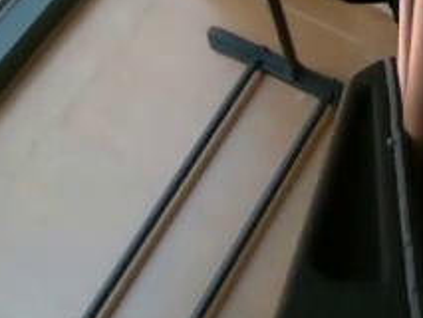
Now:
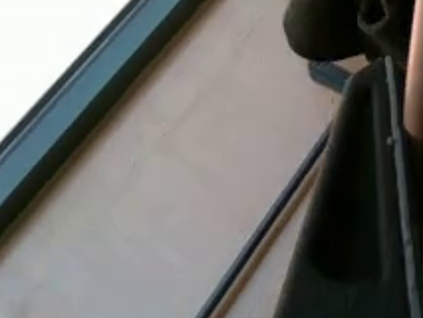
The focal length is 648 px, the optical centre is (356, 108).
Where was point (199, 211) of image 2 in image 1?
[103, 183]
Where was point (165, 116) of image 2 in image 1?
[64, 91]
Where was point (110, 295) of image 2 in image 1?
[14, 271]
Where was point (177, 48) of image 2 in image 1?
[74, 22]
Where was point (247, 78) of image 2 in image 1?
[147, 50]
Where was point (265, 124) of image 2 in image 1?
[166, 95]
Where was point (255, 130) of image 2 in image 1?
[156, 101]
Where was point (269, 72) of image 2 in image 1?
[169, 44]
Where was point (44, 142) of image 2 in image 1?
out of view
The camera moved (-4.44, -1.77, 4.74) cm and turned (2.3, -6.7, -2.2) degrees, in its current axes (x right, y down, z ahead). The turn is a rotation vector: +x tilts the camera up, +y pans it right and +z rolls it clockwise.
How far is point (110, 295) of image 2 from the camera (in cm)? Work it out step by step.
Match in image 1: (14, 271)
Lens distortion: small
With the camera's turn undone = (14, 271) rotated by (-2.3, 6.7, 2.2) degrees = (97, 278)
Disparity in y = 278 − 295 = -17 px
Pixels from centre = 278 − 108 = 170 px
Depth = (focal length × move down − pixels from centre × move ahead) ÷ disparity = (648 × (-1.77) − 170 × 4.74) ÷ (-17) = (-1146.96 − 805.8) ÷ (-17) = -1952.76 ÷ (-17) = 114.9 cm
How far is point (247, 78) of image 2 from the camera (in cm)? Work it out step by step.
Match in image 1: (147, 50)
Lens distortion: small
With the camera's turn undone = (147, 50) rotated by (-2.3, 6.7, 2.2) degrees = (230, 71)
Disparity in x = 230 − 247 = -17 px
Pixels from centre = 230 − 356 = -126 px
Depth = (focal length × move right − pixels from centre × move ahead) ÷ disparity = (648 × (-4.44) − (-126) × 4.74) ÷ (-17) = (-2877.12 − (-597.24)) ÷ (-17) = -2279.88 ÷ (-17) = 134.1 cm
